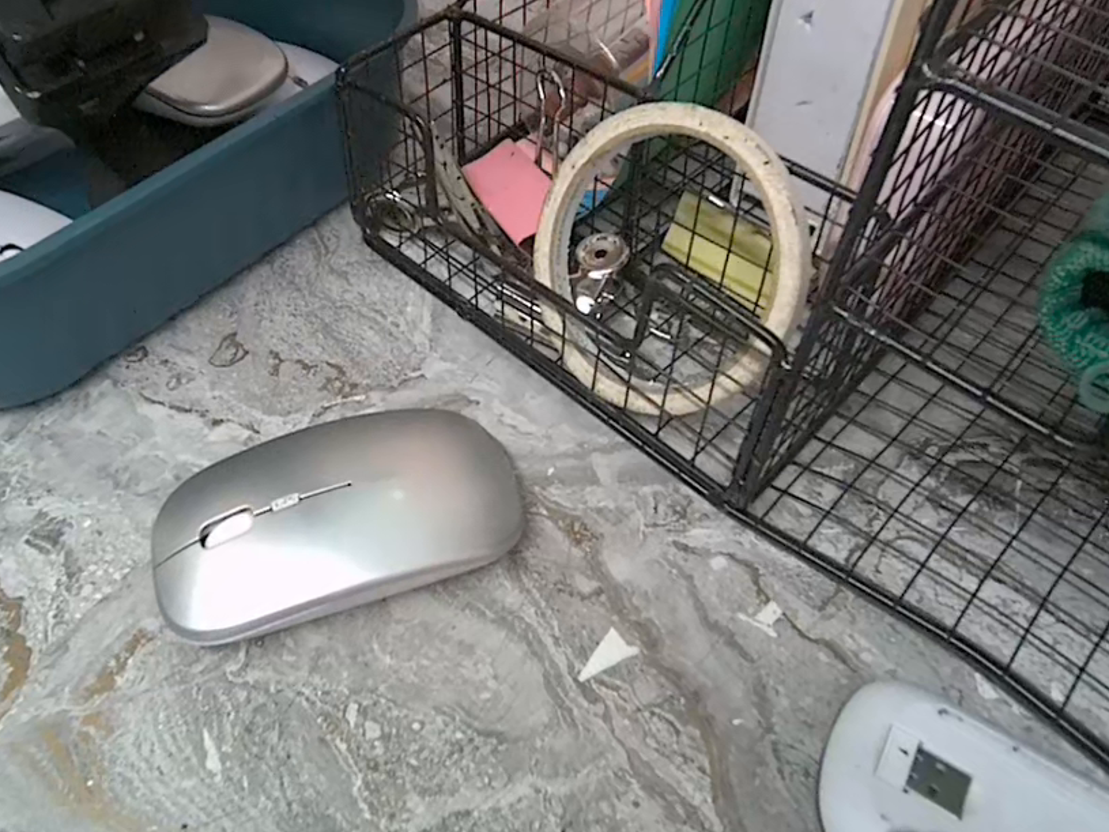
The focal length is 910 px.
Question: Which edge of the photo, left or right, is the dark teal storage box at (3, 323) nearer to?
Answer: Left

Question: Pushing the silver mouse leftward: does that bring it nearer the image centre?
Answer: No

